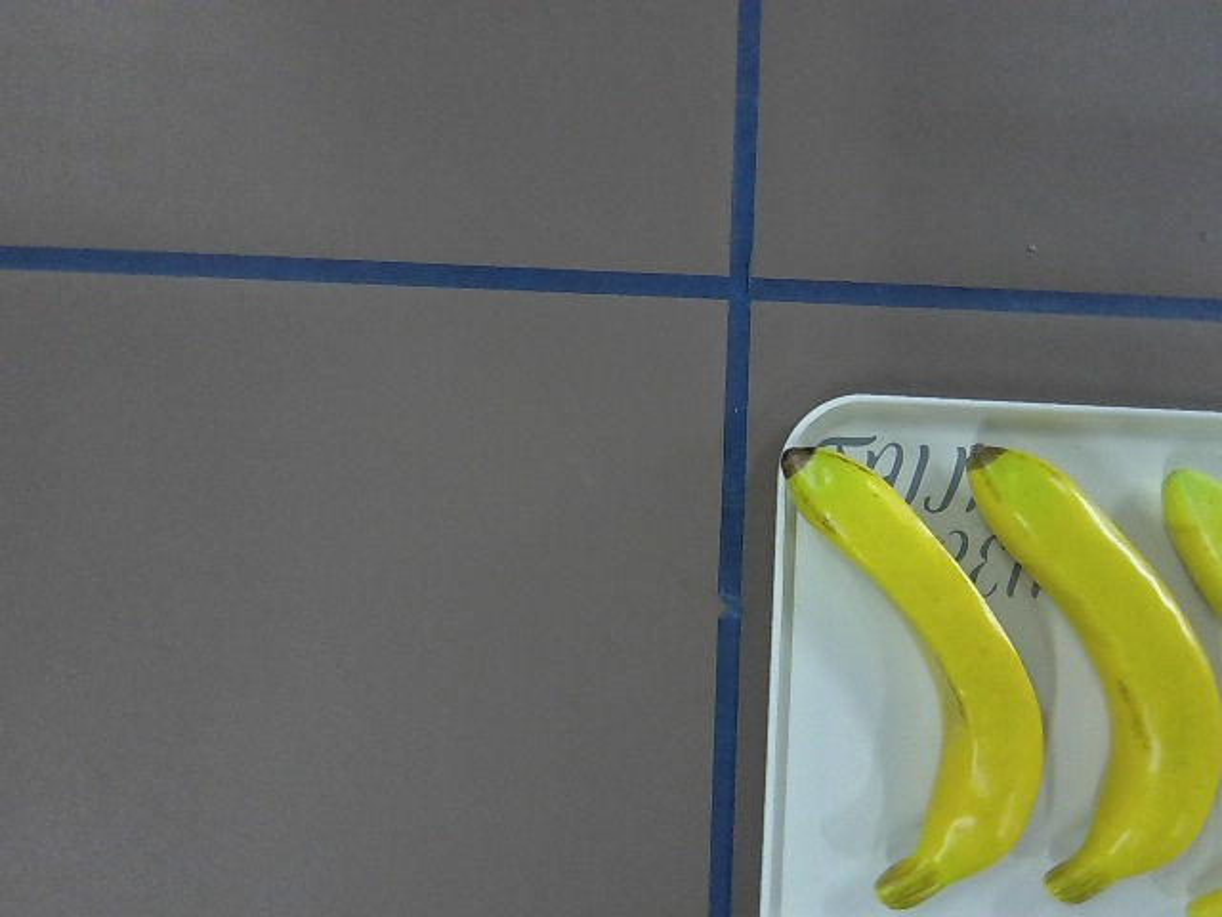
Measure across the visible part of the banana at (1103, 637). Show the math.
Actual size ≈ 16.6 cm
Endpoints: (1074, 482), (1147, 870)
Size in the image = √((1147 − 1074)² + (870 − 482)²) = 395 px
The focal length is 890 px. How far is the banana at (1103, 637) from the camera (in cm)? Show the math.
Depth = focal length × actual size / size in the image = 890 × 16.6 / 395 = 37.4 cm
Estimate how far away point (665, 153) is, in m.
0.381
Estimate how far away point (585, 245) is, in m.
0.380
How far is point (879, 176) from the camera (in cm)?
38.5
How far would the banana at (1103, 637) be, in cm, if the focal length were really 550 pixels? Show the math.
Depth = focal length × actual size / size in the image = 550 × 16.6 / 395 = 23.1 cm
